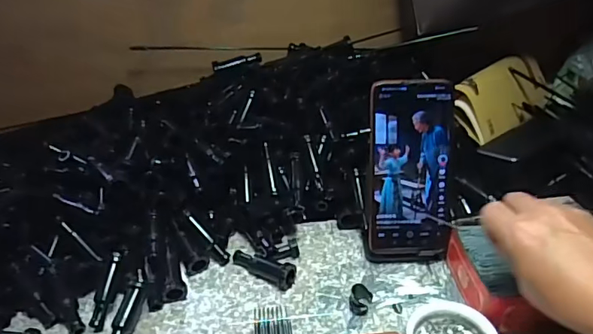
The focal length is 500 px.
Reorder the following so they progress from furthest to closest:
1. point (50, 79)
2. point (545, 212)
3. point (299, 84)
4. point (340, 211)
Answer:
1. point (50, 79)
2. point (299, 84)
3. point (340, 211)
4. point (545, 212)

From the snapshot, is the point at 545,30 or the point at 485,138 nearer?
the point at 485,138

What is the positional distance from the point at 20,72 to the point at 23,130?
80mm

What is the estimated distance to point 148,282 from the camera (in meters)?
0.478

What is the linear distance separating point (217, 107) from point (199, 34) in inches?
3.97

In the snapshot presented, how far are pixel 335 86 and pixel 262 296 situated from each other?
281 millimetres

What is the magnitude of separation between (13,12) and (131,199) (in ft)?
1.073

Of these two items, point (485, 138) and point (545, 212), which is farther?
point (485, 138)

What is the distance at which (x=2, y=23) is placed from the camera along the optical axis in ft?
2.138

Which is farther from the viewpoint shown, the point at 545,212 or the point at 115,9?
the point at 115,9

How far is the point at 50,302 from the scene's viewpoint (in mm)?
447

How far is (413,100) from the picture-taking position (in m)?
0.466

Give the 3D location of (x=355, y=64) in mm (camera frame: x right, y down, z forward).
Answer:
(77, -134, 646)

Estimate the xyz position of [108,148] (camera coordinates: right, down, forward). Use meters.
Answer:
(-0.219, -0.021, 0.579)

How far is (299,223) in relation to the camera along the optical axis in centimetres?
56.5

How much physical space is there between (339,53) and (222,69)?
0.161m

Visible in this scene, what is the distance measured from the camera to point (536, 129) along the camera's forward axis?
0.623 metres

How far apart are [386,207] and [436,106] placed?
0.356 feet

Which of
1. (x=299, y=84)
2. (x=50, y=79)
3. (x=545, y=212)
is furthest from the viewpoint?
(x=50, y=79)

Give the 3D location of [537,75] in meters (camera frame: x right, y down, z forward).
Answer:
(0.347, -0.131, 0.714)

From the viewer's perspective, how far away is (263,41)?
2.251 feet

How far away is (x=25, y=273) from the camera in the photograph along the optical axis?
465mm

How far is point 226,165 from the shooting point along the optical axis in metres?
0.569
